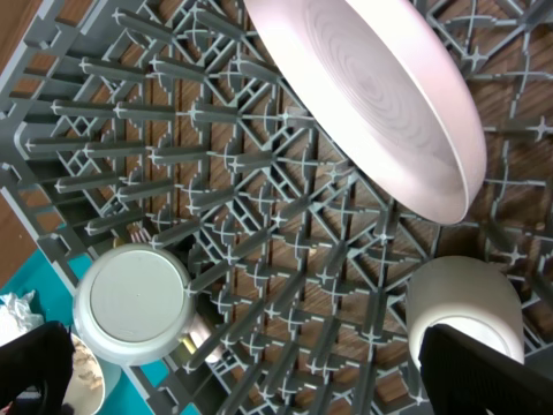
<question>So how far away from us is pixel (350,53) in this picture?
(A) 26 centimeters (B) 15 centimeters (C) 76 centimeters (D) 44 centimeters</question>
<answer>(A) 26 centimeters</answer>
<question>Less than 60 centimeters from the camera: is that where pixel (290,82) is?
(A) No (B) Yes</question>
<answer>(B) Yes</answer>
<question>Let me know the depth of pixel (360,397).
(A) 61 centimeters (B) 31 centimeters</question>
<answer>(B) 31 centimeters</answer>
